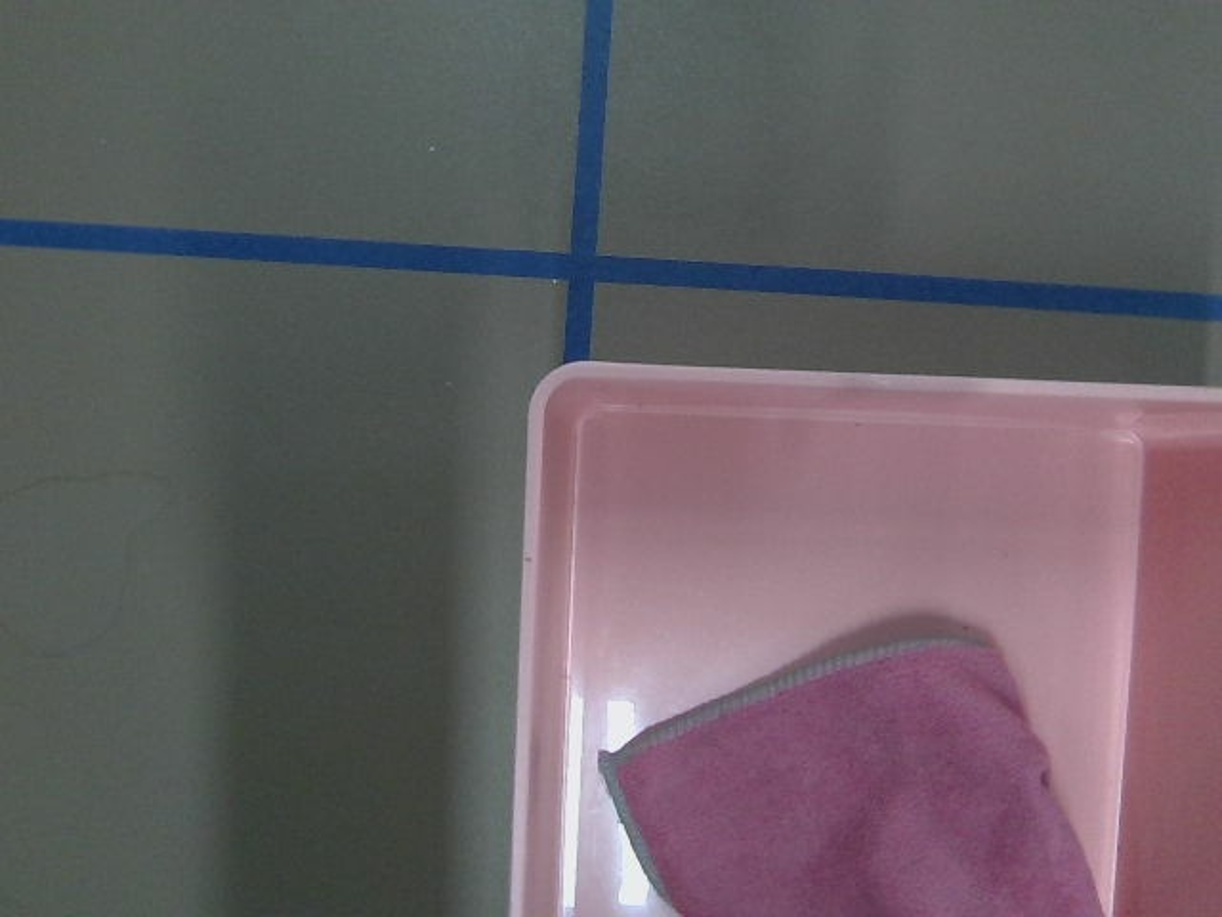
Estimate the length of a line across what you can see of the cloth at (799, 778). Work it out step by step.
Physical size ≈ 16.3 cm
Edges: (606, 778), (1049, 778)
Apparent size = 1049 - 606 = 443 px
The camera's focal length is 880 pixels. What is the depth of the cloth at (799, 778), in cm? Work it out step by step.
Distance = focal length · physical size / apparent size = 880 · 16.3 / 443 = 32.4 cm
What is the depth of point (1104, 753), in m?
0.351
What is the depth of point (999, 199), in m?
0.343
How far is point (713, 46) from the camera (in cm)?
33.9
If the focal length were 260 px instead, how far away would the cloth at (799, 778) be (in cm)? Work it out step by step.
Distance = focal length · physical size / apparent size = 260 · 16.3 / 443 = 9.6 cm
